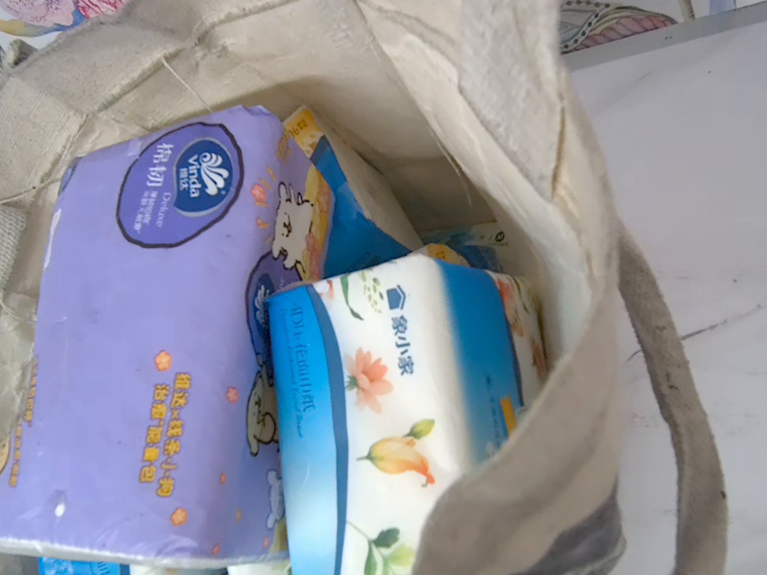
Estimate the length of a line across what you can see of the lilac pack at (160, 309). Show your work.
Physical span ~ 13.1 cm
Opposite edges: (120, 561), (191, 121)
Span in the image = sqrt((191 - 120)**2 + (561 - 121)**2) = 446 px
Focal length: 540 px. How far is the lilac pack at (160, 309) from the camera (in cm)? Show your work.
Depth = focal length * physical span / span in the image = 540 * 13.1 / 446 = 15.9 cm
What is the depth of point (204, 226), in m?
0.170
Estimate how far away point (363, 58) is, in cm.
18.7
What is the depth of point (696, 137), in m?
0.374
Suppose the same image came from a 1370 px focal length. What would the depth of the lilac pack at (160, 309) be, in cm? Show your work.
Depth = focal length * physical span / span in the image = 1370 * 13.1 / 446 = 40.2 cm
